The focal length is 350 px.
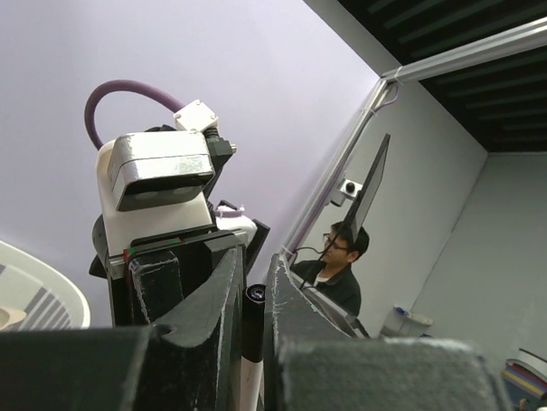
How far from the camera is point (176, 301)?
0.17 m

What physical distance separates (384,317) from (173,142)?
2.80 m

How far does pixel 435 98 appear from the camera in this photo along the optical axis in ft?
8.35

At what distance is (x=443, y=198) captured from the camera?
8.769 ft

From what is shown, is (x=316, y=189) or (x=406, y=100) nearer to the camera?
(x=316, y=189)

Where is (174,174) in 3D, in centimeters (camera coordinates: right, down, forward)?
(-4.3, -1.4, 15.5)

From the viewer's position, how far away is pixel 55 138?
0.66 metres

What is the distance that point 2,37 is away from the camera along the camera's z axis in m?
0.61

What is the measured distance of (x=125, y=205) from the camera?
0.17 m

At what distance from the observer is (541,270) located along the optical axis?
221.0cm

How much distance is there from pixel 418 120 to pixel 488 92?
602 mm

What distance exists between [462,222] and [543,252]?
59.5 cm

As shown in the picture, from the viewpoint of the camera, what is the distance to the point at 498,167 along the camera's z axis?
9.175 feet

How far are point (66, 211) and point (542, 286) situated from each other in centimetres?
259.5

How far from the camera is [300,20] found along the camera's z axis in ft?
2.47

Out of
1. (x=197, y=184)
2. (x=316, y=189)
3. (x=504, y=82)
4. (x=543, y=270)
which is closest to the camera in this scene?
(x=197, y=184)

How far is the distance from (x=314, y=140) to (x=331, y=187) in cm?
11.6

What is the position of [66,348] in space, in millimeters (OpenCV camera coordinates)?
(-19, 13, 32)

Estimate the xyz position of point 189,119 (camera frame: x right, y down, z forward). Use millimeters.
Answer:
(-44, -45, 185)

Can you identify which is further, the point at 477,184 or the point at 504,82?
the point at 477,184

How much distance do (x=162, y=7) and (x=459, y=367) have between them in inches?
31.00

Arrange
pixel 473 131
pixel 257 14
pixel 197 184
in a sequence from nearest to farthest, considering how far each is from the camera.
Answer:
pixel 197 184 < pixel 257 14 < pixel 473 131

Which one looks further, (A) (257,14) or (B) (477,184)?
(B) (477,184)
